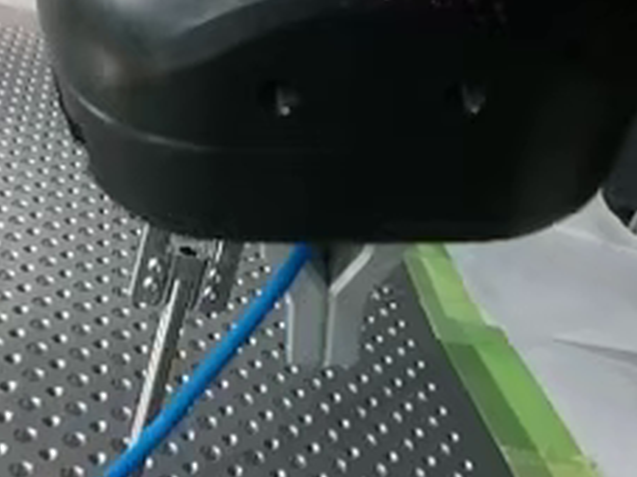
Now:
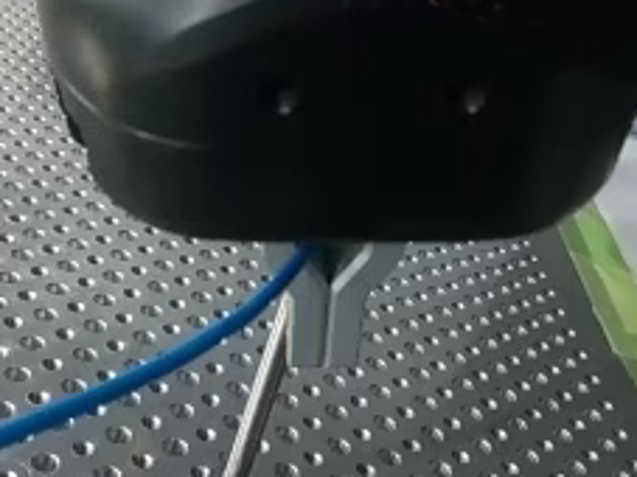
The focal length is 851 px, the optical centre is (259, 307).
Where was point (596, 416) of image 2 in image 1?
[422, 397]
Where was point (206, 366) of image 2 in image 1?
[91, 395]
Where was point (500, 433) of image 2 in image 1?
[344, 422]
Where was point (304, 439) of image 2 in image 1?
[182, 451]
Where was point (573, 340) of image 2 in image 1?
[403, 331]
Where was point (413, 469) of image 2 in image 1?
[274, 465]
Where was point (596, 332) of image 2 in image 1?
[422, 321]
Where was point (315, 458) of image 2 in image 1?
[192, 467]
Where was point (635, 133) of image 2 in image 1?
hidden
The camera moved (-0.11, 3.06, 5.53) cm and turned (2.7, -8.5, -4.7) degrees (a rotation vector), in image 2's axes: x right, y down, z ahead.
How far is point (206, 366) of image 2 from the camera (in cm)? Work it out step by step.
In image 1: (91, 395)
Lens distortion: small
Without the rotation = (91, 395) rotated by (-2.7, 8.5, 4.7) degrees = (211, 425)
Shift in y = 425 - 366 = 59 px
Pixels from centre = 425 - 307 = 118 px
Depth = (focal length * move down - pixels from centre * move ahead) / shift = (851 * 3.06 - 118 * 5.53) / 59 = (2604.06 - 652.54) / 59 = 1951.52 / 59 = 33.1 cm
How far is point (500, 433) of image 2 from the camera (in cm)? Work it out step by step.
In image 1: (344, 422)
Lens distortion: small
Without the rotation = (344, 422) rotated by (-2.7, 8.5, 4.7) degrees = (464, 479)
Shift in y = 479 - 433 = 46 px
Pixels from centre = 479 - 307 = 172 px
Depth = (focal length * move down - pixels from centre * move ahead) / shift = (851 * 3.06 - 172 * 5.53) / 46 = (2604.06 - 951.16) / 46 = 1652.9 / 46 = 35.9 cm
